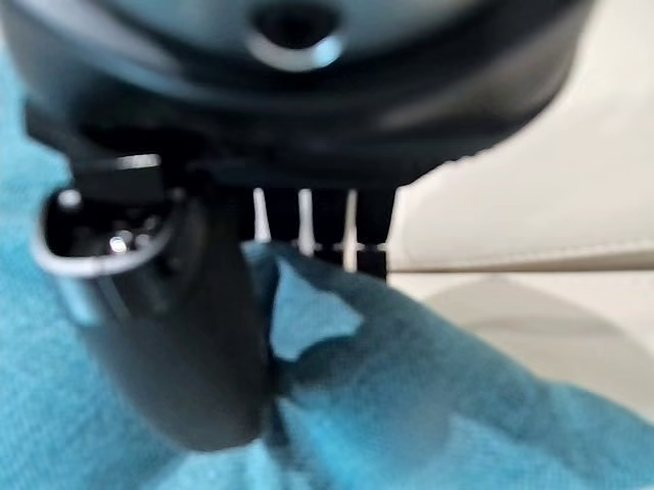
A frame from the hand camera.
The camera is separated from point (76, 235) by 6.1 cm.
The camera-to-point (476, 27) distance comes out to 4.3 cm.
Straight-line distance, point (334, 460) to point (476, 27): 10.3 cm.
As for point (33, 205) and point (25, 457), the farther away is point (33, 205).
